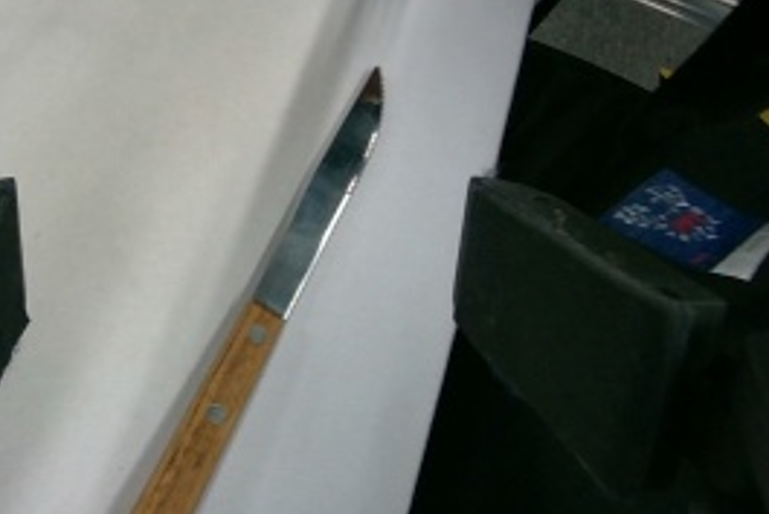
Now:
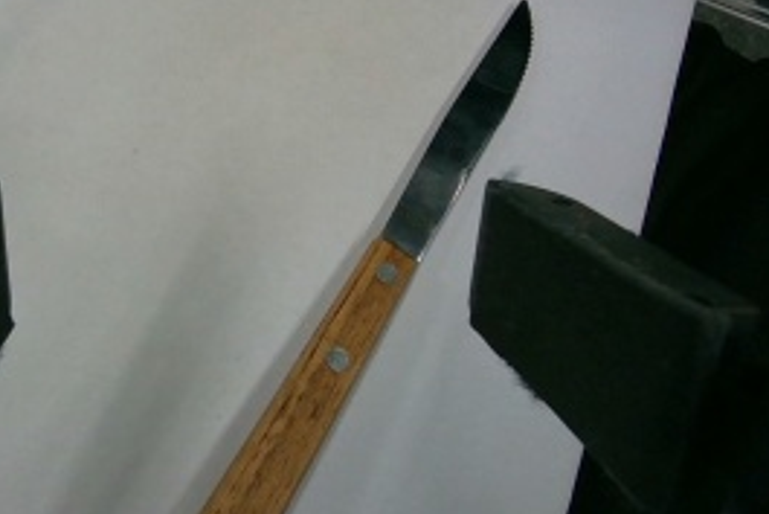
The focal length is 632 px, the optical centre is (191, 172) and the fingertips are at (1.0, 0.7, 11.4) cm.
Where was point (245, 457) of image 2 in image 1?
[141, 506]
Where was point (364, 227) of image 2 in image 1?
[239, 291]
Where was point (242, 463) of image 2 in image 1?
[139, 511]
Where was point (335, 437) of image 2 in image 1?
[216, 481]
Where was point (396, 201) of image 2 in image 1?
[266, 265]
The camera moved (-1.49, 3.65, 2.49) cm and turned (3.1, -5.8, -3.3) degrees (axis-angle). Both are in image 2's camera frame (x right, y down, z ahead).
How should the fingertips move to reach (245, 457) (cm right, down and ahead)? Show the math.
Match in image 1: (141, 506)
Lens distortion: small
With the camera's turn undone = (141, 506) rotated by (-3.1, 5.8, 3.3) degrees = (184, 548)
Parallax in y = 548 - 457 = 91 px
Pixels from centre = 548 - 172 = 376 px
Depth = (focal length × move down - pixels from centre × move ahead) / parallax = (632 × 3.65 - 376 × 2.49) / 91 = (2306.8 - 936.24) / 91 = 1370.56 / 91 = 15.1 cm
Right of the camera = (x - centre x) × depth / focal length = (245 - 191) × 15.1 / 632 = 1.3 cm
Down from the camera = (y - centre y) × depth / focal length = (457 - 172) × 15.1 / 632 = 6.8 cm
From the fingertips = (right, down, depth) - fingertips = (1.3, 6.8, 15.1) - (1.0, 0.7, 11.4) = (0.3, 6.1, 3.7) cm
Is that point where the fingertips would close? no
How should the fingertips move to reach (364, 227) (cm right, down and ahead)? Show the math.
Match in image 1: (239, 291)
Lens distortion: small
With the camera's turn undone = (239, 291) rotated by (-3.1, 5.8, 3.3) degrees = (297, 333)
Parallax in y = 333 - 227 = 106 px
Pixels from centre = 333 - 172 = 161 px
Depth = (focal length × move down - pixels from centre × move ahead) / parallax = (632 × 3.65 - 161 × 2.49) / 106 = (2306.8 - 400.89) / 106 = 1905.91 / 106 = 18.0 cm
Right of the camera = (x - centre x) × depth / focal length = (364 - 191) × 18.0 / 632 = 4.9 cm
Down from the camera = (y - centre y) × depth / focal length = (227 - 172) × 18.0 / 632 = 1.6 cm
From the fingertips = (right, down, depth) - fingertips = (4.9, 1.6, 18.0) - (1.0, 0.7, 11.4) = (3.9, 0.9, 6.6) cm
Is that point where the fingertips would close? no
